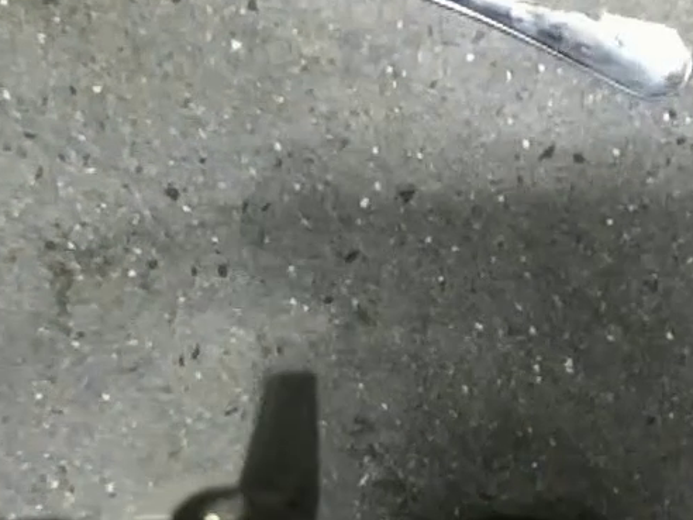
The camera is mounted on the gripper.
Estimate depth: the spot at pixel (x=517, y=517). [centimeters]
33.5 cm
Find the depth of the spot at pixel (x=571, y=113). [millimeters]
301 mm
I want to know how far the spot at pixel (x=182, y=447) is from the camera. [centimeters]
34.4 cm
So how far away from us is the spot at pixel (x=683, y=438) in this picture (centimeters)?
32.2 cm
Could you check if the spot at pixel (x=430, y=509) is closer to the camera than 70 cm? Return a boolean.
True
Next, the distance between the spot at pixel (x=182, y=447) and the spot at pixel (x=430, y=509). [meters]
0.085 m
